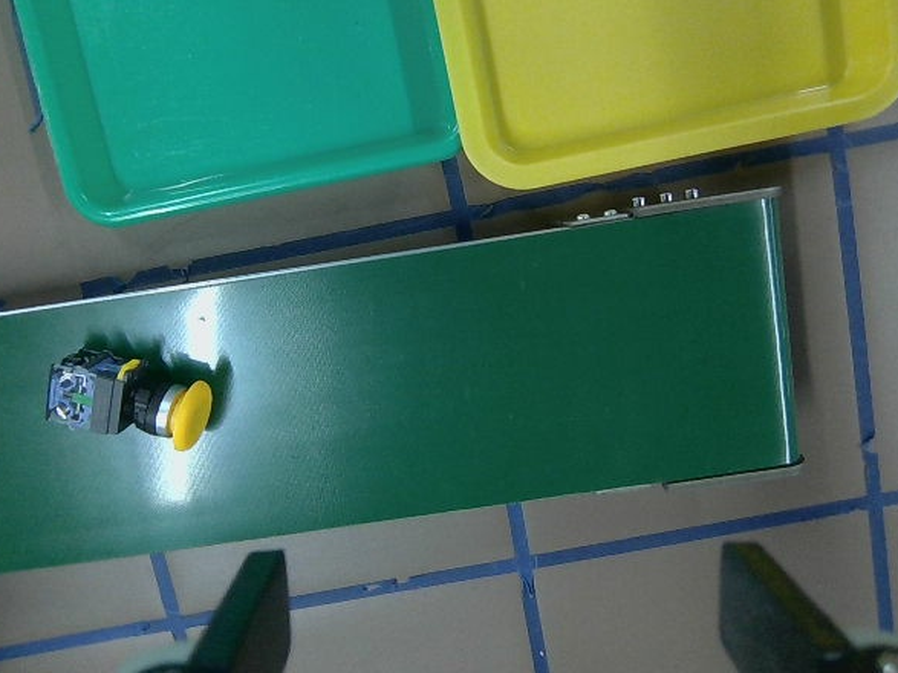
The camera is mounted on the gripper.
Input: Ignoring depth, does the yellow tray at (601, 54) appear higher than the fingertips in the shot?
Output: yes
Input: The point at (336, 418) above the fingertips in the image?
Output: yes
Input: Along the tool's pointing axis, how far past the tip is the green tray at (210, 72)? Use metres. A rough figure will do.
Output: 0.30
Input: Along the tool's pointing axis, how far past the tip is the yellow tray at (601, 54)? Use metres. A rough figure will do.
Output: 0.30
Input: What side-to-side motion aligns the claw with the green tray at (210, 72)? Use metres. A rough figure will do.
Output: left: 0.16
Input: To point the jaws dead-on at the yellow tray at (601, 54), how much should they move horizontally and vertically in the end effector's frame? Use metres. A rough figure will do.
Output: right: 0.08 / up: 0.18
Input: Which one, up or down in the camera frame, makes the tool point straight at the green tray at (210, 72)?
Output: up
